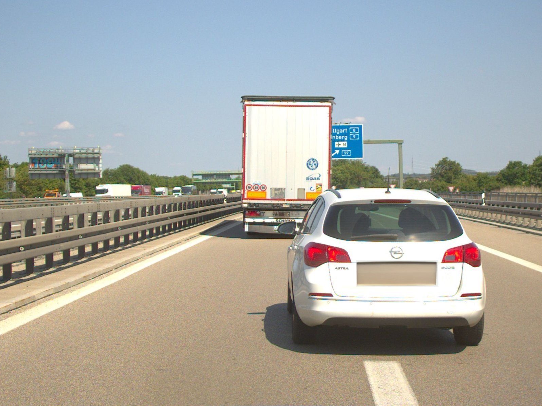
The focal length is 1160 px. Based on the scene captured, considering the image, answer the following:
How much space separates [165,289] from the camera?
16.8m

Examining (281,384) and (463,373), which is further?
(463,373)

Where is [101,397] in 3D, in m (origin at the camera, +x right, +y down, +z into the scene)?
(-1.22, 1.38, 8.32)

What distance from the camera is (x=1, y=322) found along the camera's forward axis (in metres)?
12.7

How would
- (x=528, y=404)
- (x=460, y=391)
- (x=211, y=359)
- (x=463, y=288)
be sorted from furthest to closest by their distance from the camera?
(x=211, y=359) > (x=463, y=288) > (x=460, y=391) > (x=528, y=404)

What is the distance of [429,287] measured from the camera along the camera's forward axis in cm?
945

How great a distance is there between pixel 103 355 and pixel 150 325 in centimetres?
204

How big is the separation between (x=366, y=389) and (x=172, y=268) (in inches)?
474

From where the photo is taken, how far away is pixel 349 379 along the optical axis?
9167 mm

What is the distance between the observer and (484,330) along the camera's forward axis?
9325 millimetres

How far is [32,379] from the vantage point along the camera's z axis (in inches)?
360

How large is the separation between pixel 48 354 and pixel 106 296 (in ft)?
17.2

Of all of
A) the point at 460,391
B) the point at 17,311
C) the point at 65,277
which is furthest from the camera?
the point at 65,277

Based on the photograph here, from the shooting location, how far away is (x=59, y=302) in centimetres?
1480

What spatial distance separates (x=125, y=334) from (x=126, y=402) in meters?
3.65

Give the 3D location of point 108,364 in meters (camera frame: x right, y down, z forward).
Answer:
(-1.38, 1.37, 9.89)

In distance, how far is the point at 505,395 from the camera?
8.59m

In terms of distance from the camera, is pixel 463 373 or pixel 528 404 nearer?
pixel 528 404

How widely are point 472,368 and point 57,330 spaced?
460cm

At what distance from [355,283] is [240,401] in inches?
64.9

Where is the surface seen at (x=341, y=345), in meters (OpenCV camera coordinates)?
(0.57, 1.14, 9.35)

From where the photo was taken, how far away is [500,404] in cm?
814

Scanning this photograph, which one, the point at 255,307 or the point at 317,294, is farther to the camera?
the point at 255,307
